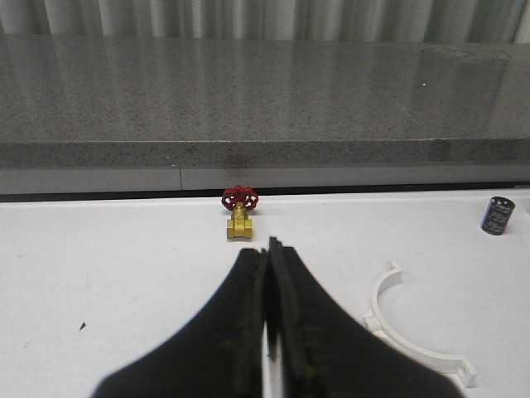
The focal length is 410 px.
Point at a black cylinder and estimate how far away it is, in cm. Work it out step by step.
Position in the image: (499, 211)
Opposite edges: (490, 234), (504, 197)
Apparent size = sqrt((504 - 490)^2 + (234 - 197)^2) = 40 px
Physical size ≈ 5.3 cm
Depth = focal length * physical size / apparent size = 410 * 5.3 / 40 = 54.3 cm
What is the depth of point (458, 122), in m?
0.637
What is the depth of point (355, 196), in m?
0.627
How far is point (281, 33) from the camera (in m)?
1.070
